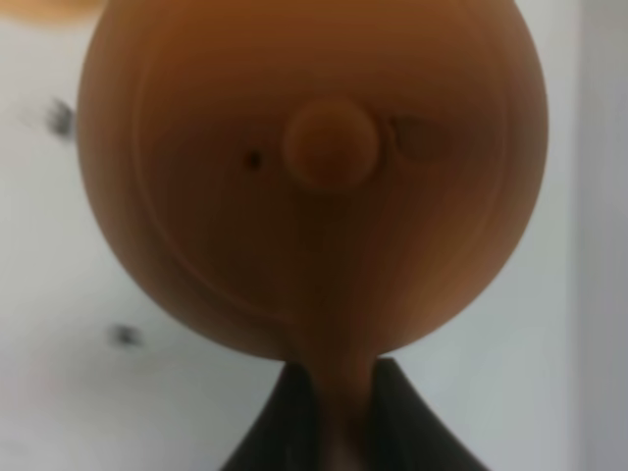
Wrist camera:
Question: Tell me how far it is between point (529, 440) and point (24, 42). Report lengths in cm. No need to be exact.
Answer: 44 cm

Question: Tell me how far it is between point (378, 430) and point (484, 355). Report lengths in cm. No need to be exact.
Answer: 33 cm

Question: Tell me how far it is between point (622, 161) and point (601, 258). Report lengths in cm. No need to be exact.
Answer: 7 cm

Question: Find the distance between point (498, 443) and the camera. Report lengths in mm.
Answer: 436 mm

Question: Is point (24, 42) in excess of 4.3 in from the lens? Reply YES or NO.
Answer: YES

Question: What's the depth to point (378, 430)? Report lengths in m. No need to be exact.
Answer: 0.10 m

